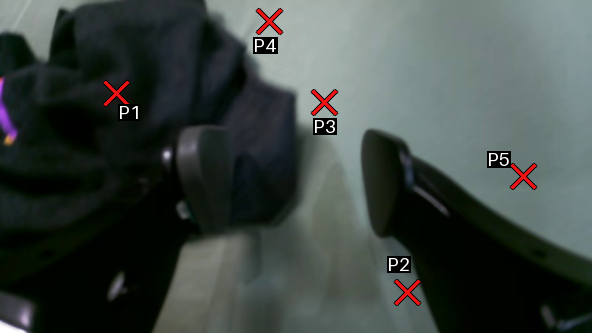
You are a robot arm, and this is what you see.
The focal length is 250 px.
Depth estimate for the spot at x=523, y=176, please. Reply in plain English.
Its depth is about 0.127 meters.
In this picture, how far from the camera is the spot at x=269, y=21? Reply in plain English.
Estimated at 0.183 meters.
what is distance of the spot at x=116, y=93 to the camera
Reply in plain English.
Roughly 0.134 meters from the viewpoint.
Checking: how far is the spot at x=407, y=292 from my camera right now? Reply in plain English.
0.121 meters, roughly.
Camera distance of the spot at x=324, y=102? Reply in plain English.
Looks like 0.158 meters.
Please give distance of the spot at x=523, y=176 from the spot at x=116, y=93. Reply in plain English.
~0.216 meters
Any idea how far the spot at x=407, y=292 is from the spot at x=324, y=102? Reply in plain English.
Around 0.113 meters, point to point.
